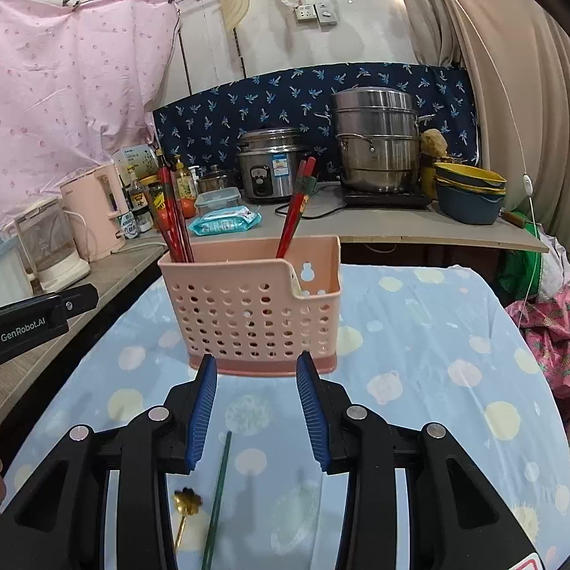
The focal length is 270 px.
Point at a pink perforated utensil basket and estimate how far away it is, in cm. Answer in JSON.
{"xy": [254, 307], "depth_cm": 26.6}
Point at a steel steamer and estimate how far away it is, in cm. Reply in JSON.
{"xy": [377, 140], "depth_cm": 60.1}
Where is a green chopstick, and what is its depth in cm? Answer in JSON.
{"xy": [217, 496], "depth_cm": 19.2}
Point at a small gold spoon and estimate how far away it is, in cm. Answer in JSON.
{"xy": [187, 502], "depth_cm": 18.2}
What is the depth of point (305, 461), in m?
0.213
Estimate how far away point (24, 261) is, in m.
0.517
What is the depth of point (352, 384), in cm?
27.8
